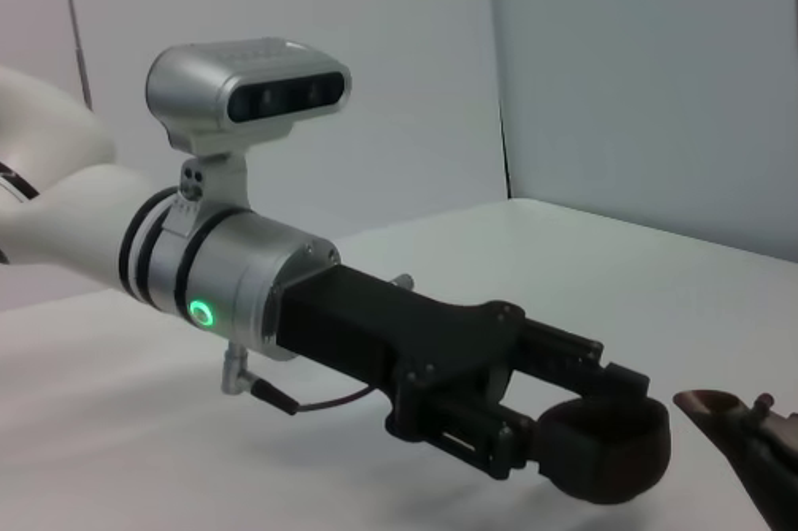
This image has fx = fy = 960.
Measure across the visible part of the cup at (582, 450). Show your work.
Real span: about 5.2 cm
Opposite edges: (533, 450), (670, 450)
Span in pixels = 670 - 533 = 137 px
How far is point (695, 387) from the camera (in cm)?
51.8
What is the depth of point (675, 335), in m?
0.596
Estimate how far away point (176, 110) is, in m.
0.402
